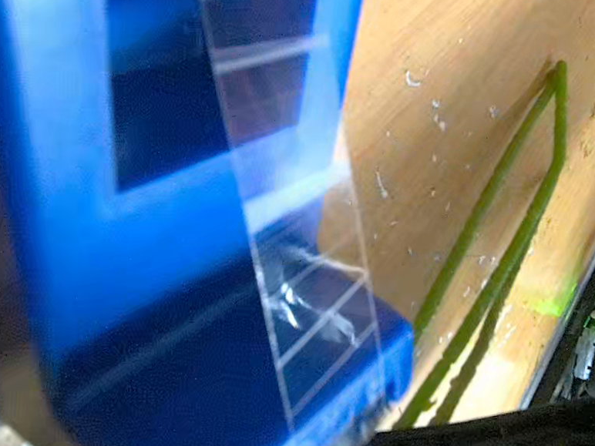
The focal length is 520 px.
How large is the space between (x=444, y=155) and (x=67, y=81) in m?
0.194

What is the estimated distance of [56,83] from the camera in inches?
1.83

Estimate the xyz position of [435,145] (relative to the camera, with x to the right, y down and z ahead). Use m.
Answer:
(0.057, -0.031, 0.214)

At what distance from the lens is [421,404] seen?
0.823ft

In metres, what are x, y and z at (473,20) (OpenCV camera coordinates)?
(0.075, -0.082, 0.215)

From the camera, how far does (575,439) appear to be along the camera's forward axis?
0.560 feet

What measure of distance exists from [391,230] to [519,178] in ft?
0.408

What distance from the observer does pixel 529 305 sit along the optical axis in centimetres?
35.0

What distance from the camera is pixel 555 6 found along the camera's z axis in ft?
0.924

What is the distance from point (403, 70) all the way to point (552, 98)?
0.520 feet

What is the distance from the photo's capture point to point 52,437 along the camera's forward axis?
0.072m

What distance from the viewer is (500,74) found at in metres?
0.247

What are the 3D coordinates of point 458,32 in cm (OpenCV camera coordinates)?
(6.7, -7.4, 20.8)

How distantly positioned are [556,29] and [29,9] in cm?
31.1

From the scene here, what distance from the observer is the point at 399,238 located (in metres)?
0.209

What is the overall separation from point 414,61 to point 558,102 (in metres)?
0.155

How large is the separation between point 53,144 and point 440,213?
20.2cm

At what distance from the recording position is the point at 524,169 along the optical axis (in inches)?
11.51
